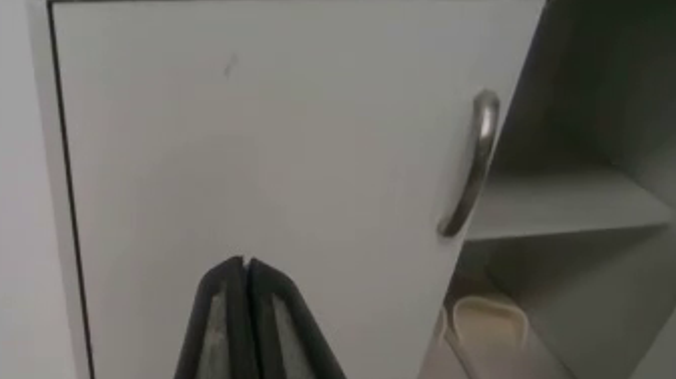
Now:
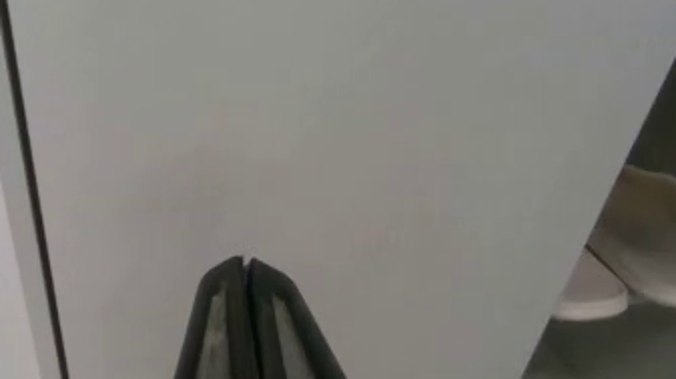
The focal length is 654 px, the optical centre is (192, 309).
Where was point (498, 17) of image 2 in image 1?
[346, 317]
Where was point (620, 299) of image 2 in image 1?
out of view
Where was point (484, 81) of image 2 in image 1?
[343, 340]
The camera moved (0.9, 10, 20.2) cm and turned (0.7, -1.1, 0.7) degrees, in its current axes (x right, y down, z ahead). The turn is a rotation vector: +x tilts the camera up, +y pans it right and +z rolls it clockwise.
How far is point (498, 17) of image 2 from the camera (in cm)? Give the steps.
Match in image 1: (346, 317)
Lens distortion: small
Without the rotation = (346, 317) rotated by (-0.7, 1.1, -0.7) degrees = (359, 323)
Disparity in y = 323 - 17 = 306 px
Pixels from centre = 323 - 309 = 14 px
Depth = (focal length · move down - pixels from centre · move ahead) / disparity = (654 · 10 - 14 · 20.2) / 306 = (6540 - 282.8) / 306 = 6257.2 / 306 = 20.4 cm
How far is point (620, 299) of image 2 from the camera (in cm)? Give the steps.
Match in image 1: out of view, so can't triangulate
Depth ≈ 38.9 cm
